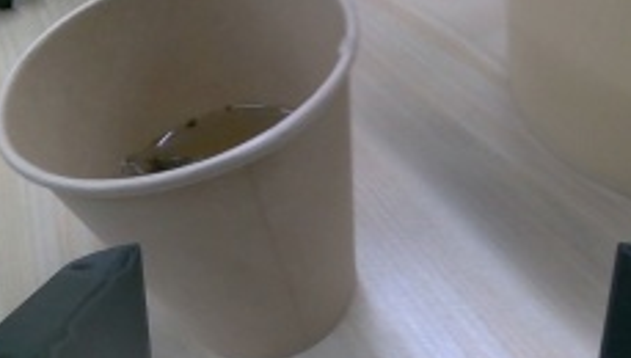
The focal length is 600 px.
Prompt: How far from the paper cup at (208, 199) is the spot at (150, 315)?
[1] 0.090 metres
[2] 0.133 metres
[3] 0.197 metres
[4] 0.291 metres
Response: 1

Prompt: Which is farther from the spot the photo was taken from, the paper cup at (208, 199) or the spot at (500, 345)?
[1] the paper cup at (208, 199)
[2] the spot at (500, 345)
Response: 2

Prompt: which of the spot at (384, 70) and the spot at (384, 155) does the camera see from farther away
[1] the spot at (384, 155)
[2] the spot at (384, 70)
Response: 2

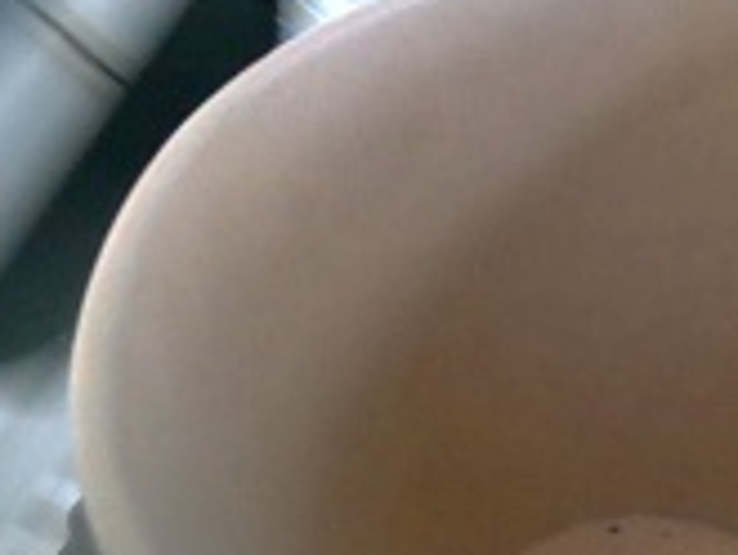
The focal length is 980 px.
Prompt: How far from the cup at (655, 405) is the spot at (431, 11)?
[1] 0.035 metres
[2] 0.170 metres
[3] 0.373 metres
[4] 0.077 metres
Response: 4

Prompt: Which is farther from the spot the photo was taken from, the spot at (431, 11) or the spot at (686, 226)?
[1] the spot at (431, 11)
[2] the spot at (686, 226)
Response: 2

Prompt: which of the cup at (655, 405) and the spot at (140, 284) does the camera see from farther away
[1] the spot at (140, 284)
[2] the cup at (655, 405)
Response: 2

